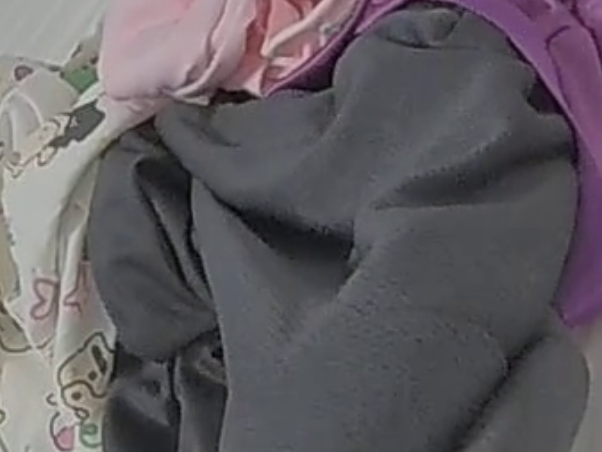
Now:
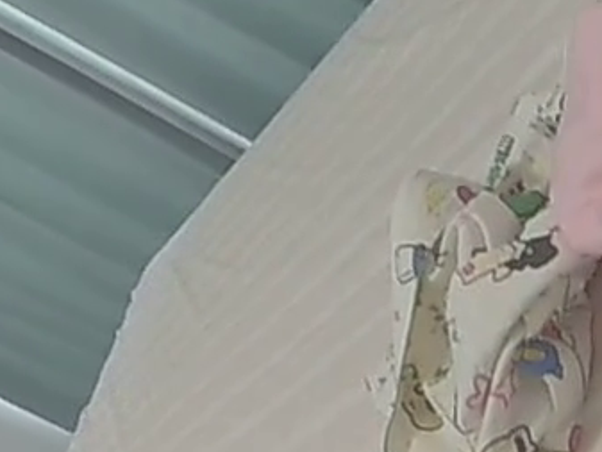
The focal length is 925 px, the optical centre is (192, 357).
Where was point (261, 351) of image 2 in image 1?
out of view
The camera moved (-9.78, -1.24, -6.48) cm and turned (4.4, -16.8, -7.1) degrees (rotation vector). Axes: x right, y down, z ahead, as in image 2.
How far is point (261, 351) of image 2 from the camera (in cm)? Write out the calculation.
In image 1: out of view, so can't triangulate
Depth by eye ≈ 107.8 cm
